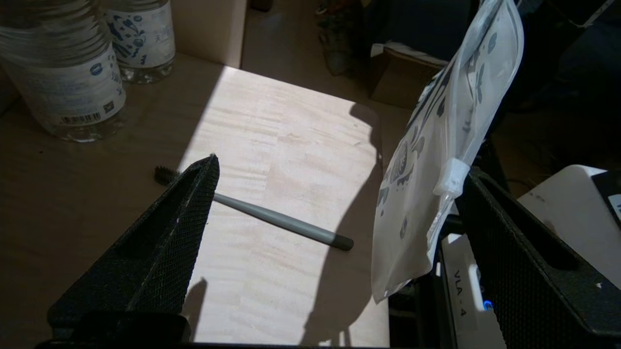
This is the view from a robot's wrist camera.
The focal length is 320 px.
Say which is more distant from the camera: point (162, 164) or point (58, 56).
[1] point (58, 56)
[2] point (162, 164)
2
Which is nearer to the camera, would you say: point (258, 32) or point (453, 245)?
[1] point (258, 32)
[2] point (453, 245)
2
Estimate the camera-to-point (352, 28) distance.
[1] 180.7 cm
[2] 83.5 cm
1
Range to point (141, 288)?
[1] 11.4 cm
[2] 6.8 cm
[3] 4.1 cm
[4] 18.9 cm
2
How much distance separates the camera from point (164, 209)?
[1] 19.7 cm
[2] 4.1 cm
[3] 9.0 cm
3
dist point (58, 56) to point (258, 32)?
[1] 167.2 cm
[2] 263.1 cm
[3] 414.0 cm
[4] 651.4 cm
1
